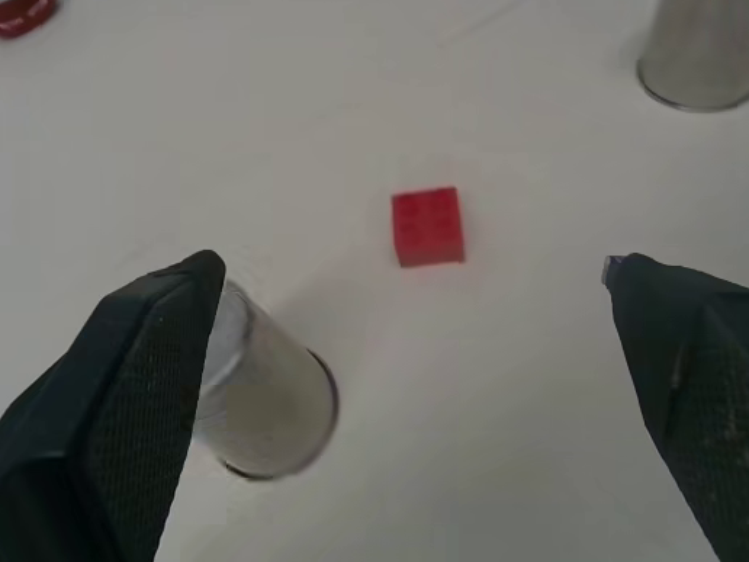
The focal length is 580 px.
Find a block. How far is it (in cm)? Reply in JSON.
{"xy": [426, 215], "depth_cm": 25.9}
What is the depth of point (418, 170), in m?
0.299
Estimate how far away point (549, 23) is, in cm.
34.1
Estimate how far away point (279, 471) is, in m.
0.232
